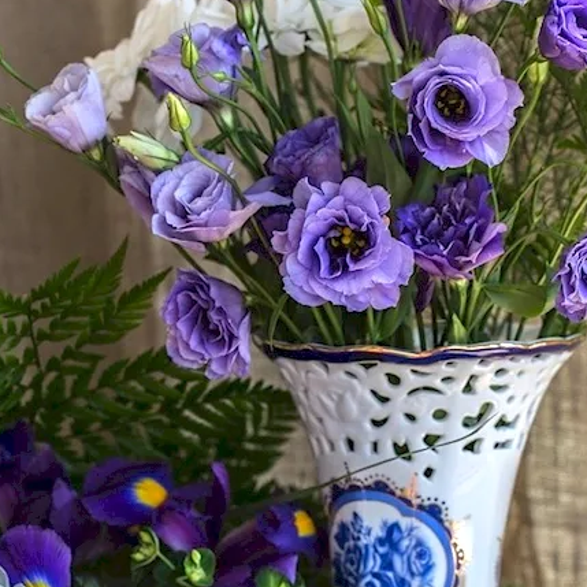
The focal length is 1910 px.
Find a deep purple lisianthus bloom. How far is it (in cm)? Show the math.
Location: (342, 246)
Endpoints: (297, 185), (389, 307)
Size in pixels = sqrt((389 - 297)^2 + (307 - 185)^2) = 153 px
Physical size: about 6.9 cm
Depth = focal length * physical size / size in pixels = 1910 * 6.9 / 153 = 86.1 cm
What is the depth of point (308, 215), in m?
0.869
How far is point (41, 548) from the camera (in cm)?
91.7
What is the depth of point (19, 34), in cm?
125.5
